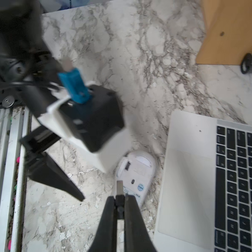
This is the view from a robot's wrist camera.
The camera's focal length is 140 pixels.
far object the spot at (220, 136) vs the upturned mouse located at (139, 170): The spot at (220, 136)
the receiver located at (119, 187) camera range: 9.9 cm
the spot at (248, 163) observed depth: 28.0 cm
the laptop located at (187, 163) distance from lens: 28.1 cm
